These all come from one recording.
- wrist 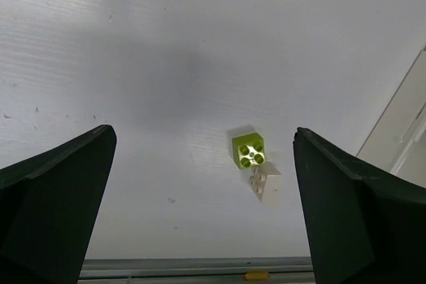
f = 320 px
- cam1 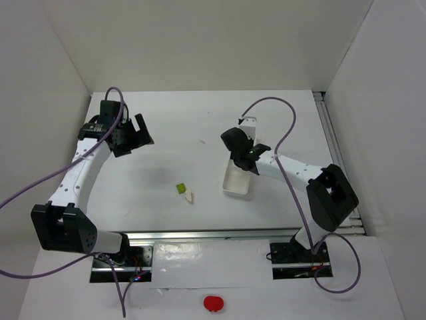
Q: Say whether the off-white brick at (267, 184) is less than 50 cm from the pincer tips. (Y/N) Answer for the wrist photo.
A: Y
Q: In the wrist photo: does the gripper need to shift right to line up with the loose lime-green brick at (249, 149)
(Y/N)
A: Y
